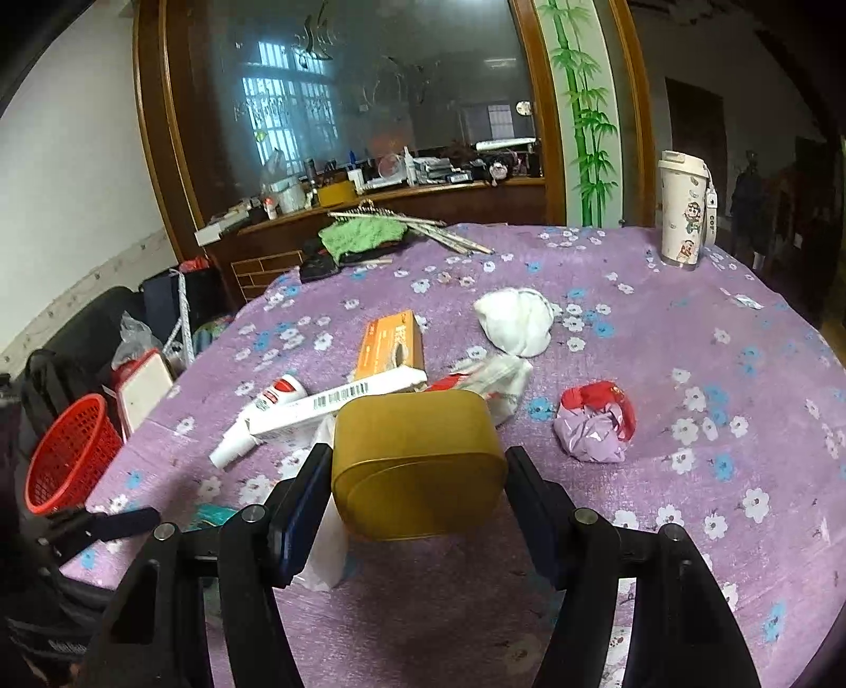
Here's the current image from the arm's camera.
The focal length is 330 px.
Prompt: Any idea how wide the yellow-brown oval tin located at (417, 465) is?
Response: 5.5 cm

Prompt: Checking: how far is the white tissue wad located at (515, 320) from my camera right now?
Response: 25.8 cm

Prompt: Is the crumpled purple-red wrapper located at (595, 421) or is the yellow-brown oval tin located at (417, 465) the farther one from the camera?
Response: the crumpled purple-red wrapper

Prompt: Which one's further back, the green cloth located at (365, 233) or the purple floral tablecloth located at (687, 338)?
Response: the green cloth

